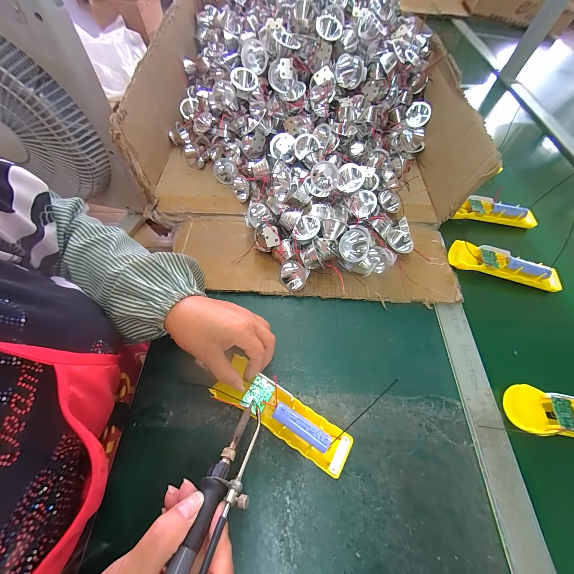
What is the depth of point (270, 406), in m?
0.262
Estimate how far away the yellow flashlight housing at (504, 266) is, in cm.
39.9
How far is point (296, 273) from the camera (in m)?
0.347
